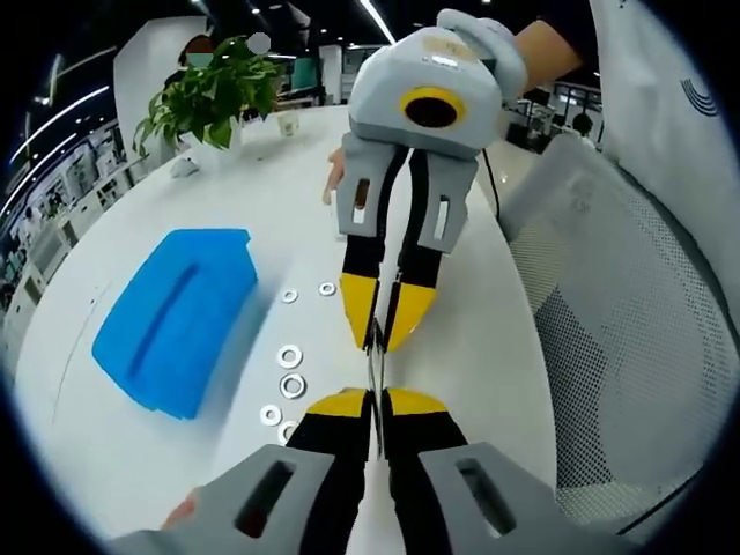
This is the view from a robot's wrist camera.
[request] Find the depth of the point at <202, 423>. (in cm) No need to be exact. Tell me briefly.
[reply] Approximately 12 cm.
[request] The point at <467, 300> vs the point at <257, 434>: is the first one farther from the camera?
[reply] yes
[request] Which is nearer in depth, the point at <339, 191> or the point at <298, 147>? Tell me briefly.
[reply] Going with the point at <339, 191>.
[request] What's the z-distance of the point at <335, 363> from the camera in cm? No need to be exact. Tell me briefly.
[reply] 17 cm or so.
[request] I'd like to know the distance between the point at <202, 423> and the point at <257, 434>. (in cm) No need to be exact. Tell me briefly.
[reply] Straight line: 5 cm.
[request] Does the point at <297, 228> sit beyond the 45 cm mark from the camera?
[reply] no
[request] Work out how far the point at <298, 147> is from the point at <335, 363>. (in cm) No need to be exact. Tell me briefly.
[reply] They're about 59 cm apart.
